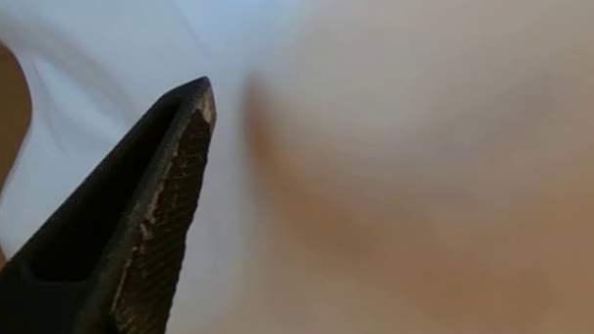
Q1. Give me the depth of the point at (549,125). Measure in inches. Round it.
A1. 6

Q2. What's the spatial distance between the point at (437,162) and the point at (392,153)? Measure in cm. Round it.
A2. 1

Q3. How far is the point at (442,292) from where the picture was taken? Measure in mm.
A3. 177

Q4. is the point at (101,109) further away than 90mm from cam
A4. Yep.

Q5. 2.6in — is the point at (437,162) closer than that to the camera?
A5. Nope.

